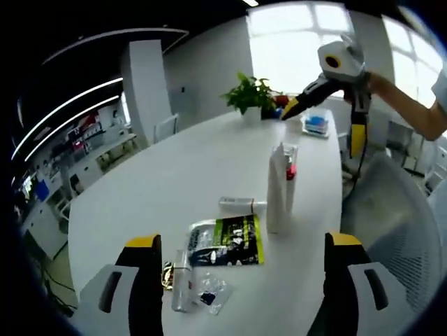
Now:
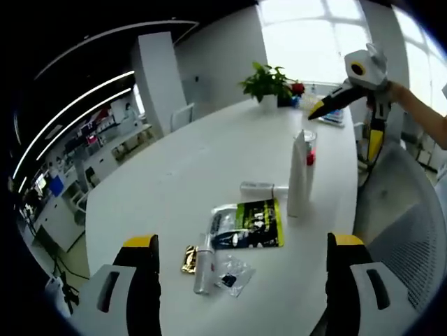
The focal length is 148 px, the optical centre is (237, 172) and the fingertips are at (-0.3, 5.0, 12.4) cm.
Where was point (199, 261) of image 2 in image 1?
[176, 279]
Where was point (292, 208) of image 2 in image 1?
[272, 224]
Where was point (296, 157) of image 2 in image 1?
[273, 171]
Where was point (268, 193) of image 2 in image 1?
[248, 209]
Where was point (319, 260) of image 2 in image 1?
[302, 277]
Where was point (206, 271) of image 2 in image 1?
[183, 289]
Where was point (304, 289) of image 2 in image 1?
[287, 307]
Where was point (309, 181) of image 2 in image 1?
[289, 196]
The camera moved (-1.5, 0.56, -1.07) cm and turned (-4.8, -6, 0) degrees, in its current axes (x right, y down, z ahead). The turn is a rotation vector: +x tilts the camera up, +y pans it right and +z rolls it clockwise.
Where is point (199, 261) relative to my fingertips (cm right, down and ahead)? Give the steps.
Same point in image 1: (176, 279)
Lens distortion: too large to triangulate
Estimated depth ≈ 21.5 cm
Right of the camera ≈ -6.7 cm
Down from the camera ≈ 15.3 cm
Offset = (right, down, depth) − fingertips = (-6.7, 15.3, 21.5) − (-0.3, 5.0, 12.4) = (-6.4, 10.3, 9.1) cm
Between the fingers? no
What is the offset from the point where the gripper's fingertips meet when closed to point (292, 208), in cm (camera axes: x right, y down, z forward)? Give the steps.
Same point in image 1: (272, 224)
Lens distortion: small
Corrected for the turn = (272, 224) rotated by (4.8, 6, 0) degrees = (288, 212)
Disparity in x = 288 − 292 = -4 px, too small to triangulate
Estimated depth ≈ 24.1 cm
Right of the camera ≈ 9.6 cm
Down from the camera ≈ 6.3 cm
Offset = (right, down, depth) − fingertips = (9.6, 6.3, 24.1) − (-0.3, 5.0, 12.4) = (9.9, 1.3, 11.7) cm
Between the fingers? no
